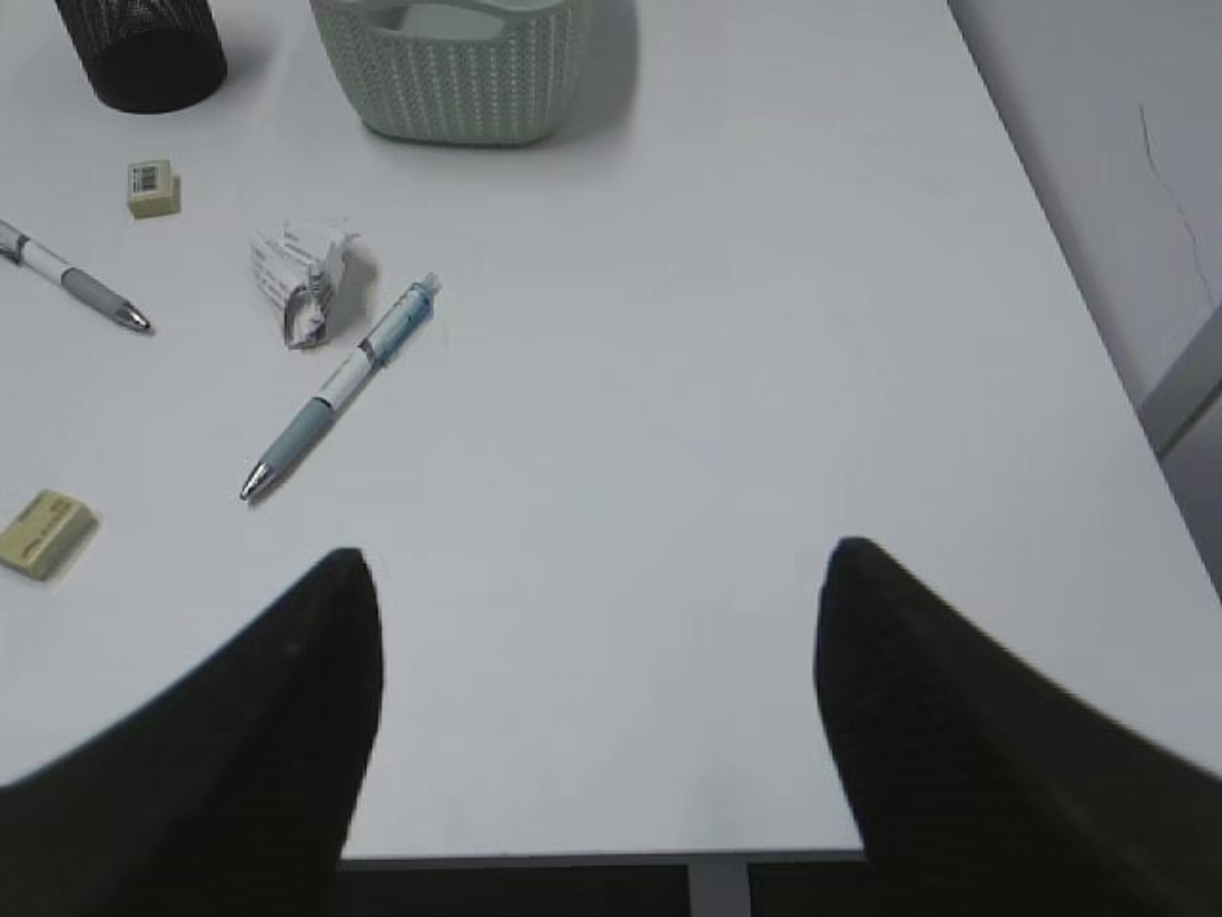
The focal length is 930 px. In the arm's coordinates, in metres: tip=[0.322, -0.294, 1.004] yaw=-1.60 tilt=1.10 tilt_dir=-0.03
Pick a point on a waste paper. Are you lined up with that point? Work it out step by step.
Waste paper: at (304, 279)
Spot straight below the gripper: below the picture
Gap right in the picture: about -0.130 m
Gap up in the picture: about 0.267 m
Picture right, in the arm's axes = (cos(yaw), sin(yaw)) = (cos(-1.60), sin(-1.60)) = (-0.029, -1.000)
Picture up, in the arm's axes = (-sin(yaw), cos(yaw)) = (1.000, -0.029)
Move = gap right * picture right + gap up * picture up = -0.130 * (-0.029, -1.000) + 0.267 * (1.000, -0.029) = (0.271, 0.122) m
Goal = tip + move = (0.322, -0.294) + (0.271, 0.122) = (0.593, -0.172) m
Distance to move = sqrt(0.271^2 + 0.122^2) = 0.297 m
Lined up (within 0.02 m)? 0.297 >= 0.02, so no
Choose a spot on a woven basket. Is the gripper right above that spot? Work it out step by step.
Woven basket: at (459, 67)
Spot straight below the gripper: below the picture
Gap right in the picture: about -0.066 m
Gap up in the picture: about 0.394 m
Picture right, in the arm's axes = (cos(yaw), sin(yaw)) = (cos(-1.60), sin(-1.60)) = (-0.029, -1.000)
Picture up, in the arm's axes = (-sin(yaw), cos(yaw)) = (1.000, -0.029)
Move = gap right * picture right + gap up * picture up = -0.066 * (-0.029, -1.000) + 0.394 * (1.000, -0.029) = (0.396, 0.055) m
Goal = tip + move = (0.322, -0.294) + (0.396, 0.055) = (0.718, -0.239) m
Distance to move = sqrt(0.396^2 + 0.055^2) = 0.400 m
Lined up (within 0.02 m)? 0.400 >= 0.02, so no
